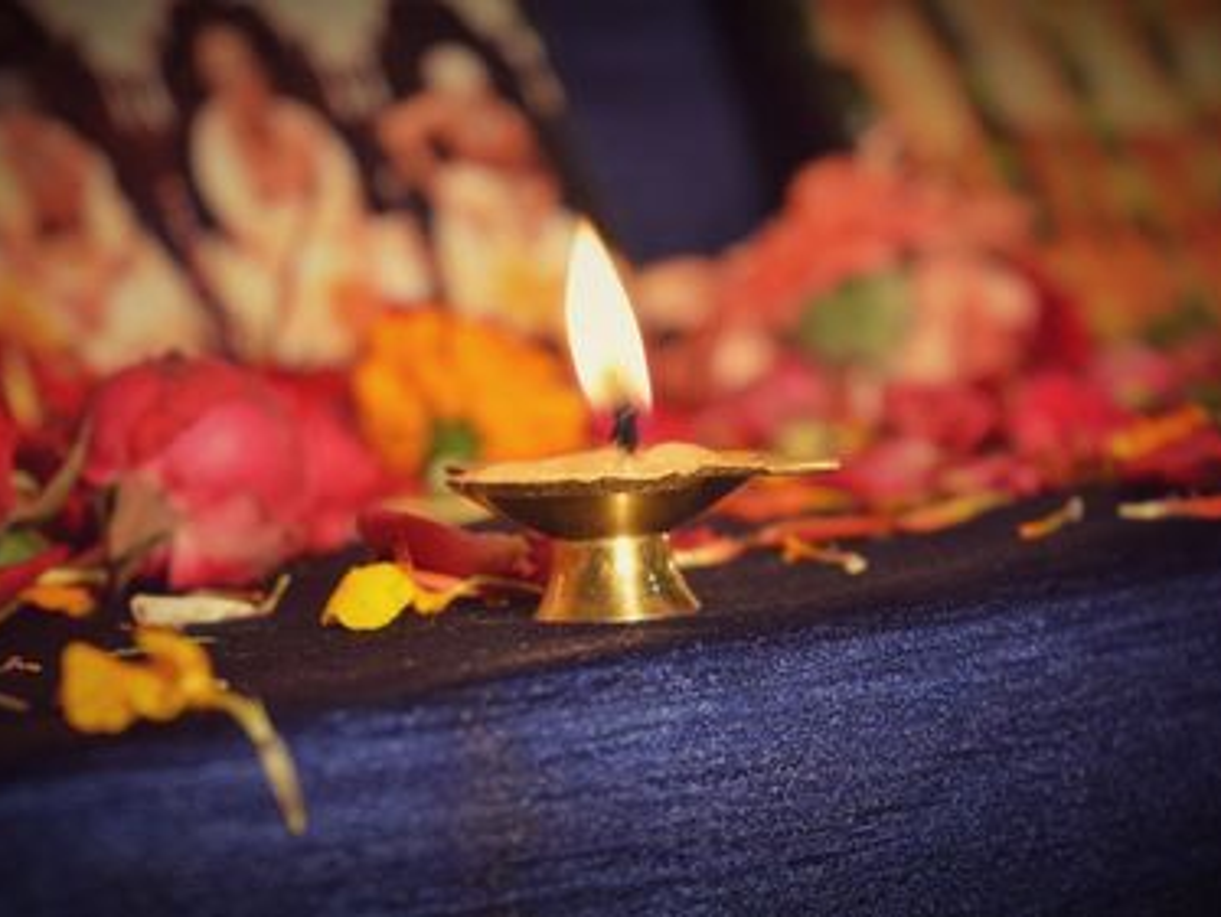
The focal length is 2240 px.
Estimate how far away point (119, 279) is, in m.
0.547
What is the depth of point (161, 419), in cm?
38.0
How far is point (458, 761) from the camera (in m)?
0.301
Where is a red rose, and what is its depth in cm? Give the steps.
Location: (230, 468)
Edges: (89, 416), (354, 513)
Span in the image = √((354 − 89)² + (513 − 416)²) = 282 px
Real span ≈ 4.9 cm
Depth = focal length × real span ÷ span in the image = 2240 × 4.9 ÷ 282 = 38.9 cm
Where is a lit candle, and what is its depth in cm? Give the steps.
Location: (612, 478)
Edges: (586, 223), (618, 621)
Span in the image = √((618 − 586)² + (621 − 223)²) = 399 px
Real span ≈ 5.9 cm
Depth = focal length × real span ÷ span in the image = 2240 × 5.9 ÷ 399 = 33.1 cm
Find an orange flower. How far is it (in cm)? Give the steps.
Location: (461, 393)
Edges: (354, 376), (586, 412)
Span in the image = √((586 − 354)² + (412 − 376)²) = 235 px
Real span ≈ 5.2 cm
Depth = focal length × real span ÷ span in the image = 2240 × 5.2 ÷ 235 = 49.6 cm
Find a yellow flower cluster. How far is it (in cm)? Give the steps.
Location: (168, 699)
Edges: (63, 651), (298, 775)
Span in the image = √((298 − 63)² + (775 − 651)²) = 266 px
Real span ≈ 3.5 cm
Depth = focal length × real span ÷ span in the image = 2240 × 3.5 ÷ 266 = 29.5 cm
